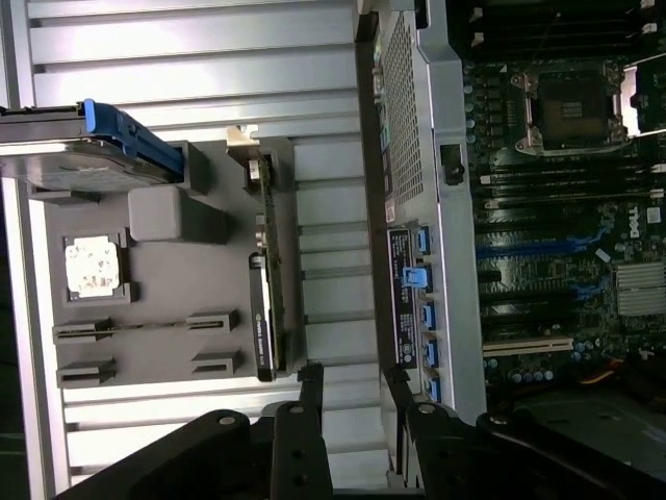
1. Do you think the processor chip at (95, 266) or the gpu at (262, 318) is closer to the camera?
gpu
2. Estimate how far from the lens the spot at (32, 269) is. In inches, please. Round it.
14
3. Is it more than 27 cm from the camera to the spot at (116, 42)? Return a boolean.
true
